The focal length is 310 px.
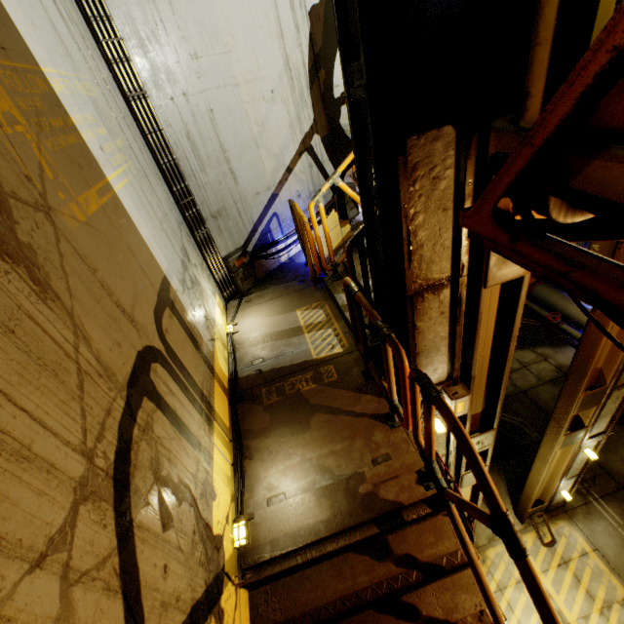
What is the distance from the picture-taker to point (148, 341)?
2543mm

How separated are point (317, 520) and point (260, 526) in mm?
537

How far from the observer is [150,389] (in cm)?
232

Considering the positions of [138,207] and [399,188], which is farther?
[138,207]

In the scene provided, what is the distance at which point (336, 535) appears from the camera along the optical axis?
9.02 ft

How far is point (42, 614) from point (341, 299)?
430 cm

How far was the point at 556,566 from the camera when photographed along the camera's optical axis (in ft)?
21.4

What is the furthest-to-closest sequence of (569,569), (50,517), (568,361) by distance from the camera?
1. (568,361)
2. (569,569)
3. (50,517)

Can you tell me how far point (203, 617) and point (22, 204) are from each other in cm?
271

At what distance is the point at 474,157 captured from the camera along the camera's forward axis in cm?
210

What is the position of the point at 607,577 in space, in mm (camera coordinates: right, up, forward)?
(5906, -5302, 6227)

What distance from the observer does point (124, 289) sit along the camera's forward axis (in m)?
2.45

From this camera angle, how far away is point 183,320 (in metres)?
3.52

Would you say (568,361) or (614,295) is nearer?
(614,295)

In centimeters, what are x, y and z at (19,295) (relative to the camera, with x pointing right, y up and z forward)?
(-137, 8, 146)

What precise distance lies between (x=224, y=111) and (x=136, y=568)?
5.90 meters

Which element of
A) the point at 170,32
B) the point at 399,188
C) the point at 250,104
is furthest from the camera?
the point at 250,104

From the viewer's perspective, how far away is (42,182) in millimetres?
1906

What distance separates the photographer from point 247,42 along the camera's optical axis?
517 centimetres

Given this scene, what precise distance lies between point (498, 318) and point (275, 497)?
9.59ft

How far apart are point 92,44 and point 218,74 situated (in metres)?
1.83

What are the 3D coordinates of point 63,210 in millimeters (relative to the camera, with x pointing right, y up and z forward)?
(-1611, 661, 2025)

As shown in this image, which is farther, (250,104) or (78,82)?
(250,104)
